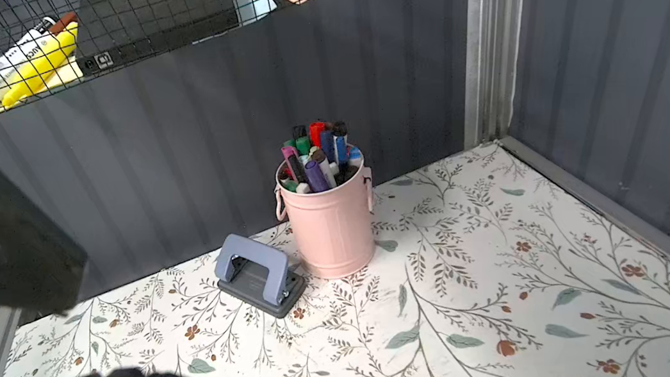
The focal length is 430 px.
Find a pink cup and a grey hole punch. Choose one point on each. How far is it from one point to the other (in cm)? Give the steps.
Pink cup: pixel (330, 216), depth ≈ 44.5 cm
Grey hole punch: pixel (257, 277), depth ≈ 51.1 cm
Gap in the image plane ≈ 10.1 cm
Depth gap = 51.1 - 44.5 = 6.6 cm
Straight-line distance = √(gap in the image plane² + depth gap²) = √(10.1² + 6.6²) = 12.1 cm
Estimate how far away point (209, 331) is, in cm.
48.9
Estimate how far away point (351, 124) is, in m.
0.616
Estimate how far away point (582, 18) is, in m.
0.457
